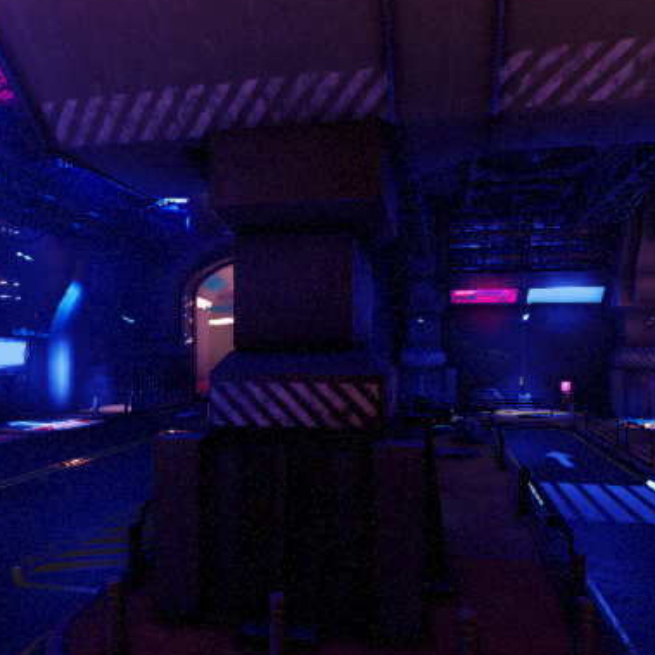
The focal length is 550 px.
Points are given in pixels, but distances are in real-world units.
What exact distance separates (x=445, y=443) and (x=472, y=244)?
1632cm

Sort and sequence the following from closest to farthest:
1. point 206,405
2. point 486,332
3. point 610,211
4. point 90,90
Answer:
point 90,90, point 610,211, point 486,332, point 206,405

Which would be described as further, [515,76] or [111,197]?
[111,197]

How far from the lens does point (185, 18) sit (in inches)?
306

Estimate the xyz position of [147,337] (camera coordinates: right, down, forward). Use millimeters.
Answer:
(-13003, 808, 40477)

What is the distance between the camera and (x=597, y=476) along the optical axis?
17.9 meters

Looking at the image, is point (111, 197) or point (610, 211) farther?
point (111, 197)

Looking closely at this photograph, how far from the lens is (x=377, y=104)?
8151 mm

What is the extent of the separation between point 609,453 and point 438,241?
1604cm

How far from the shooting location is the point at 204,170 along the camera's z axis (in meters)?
9.56

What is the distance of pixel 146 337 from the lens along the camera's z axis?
133 feet

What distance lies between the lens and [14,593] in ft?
31.2

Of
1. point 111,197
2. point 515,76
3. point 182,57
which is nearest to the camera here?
point 515,76

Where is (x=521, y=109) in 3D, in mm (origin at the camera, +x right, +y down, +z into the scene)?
(2754, -3075, 7898)

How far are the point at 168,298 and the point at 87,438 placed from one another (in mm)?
16973

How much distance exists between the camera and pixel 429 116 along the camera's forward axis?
816 cm

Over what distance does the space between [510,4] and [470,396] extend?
29897mm

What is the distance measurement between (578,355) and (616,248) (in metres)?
7.08

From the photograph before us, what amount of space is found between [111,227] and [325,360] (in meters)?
27.0

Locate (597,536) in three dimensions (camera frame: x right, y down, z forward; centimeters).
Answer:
(607, 471, 1213)

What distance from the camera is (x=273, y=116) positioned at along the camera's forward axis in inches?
335

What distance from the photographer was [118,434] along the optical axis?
2700 centimetres
